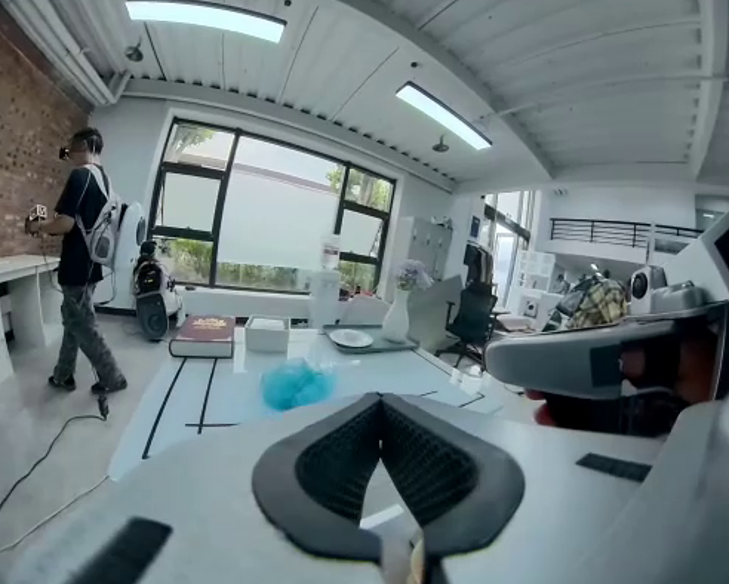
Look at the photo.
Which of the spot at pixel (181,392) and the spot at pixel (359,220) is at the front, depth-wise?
spot at pixel (181,392)
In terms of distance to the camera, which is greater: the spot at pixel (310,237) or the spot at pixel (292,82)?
spot at pixel (310,237)
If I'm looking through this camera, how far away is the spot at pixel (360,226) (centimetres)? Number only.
369
